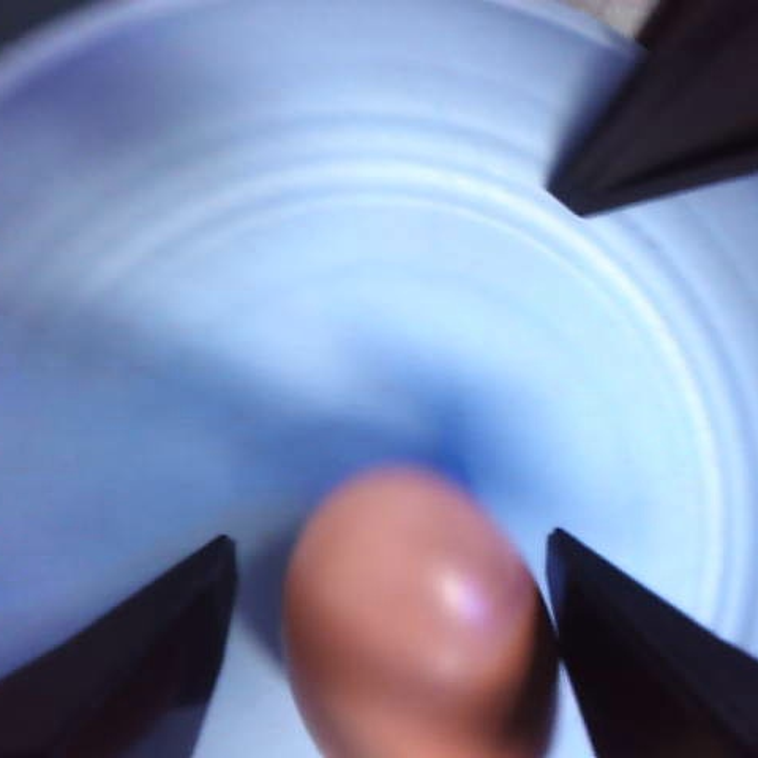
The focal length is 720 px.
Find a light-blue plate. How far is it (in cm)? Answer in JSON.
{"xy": [221, 256], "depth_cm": 15.6}
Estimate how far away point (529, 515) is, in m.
0.166
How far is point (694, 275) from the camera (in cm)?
17.4
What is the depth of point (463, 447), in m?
0.165
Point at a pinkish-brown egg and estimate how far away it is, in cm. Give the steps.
Location: (419, 640)
Endpoints: (285, 612), (545, 612)
Size in pixels = 545 − 285 = 260 px
True size ≈ 4.1 cm
Distance = focal length × true size / size in pixels = 720 × 4.1 / 260 = 11.4 cm
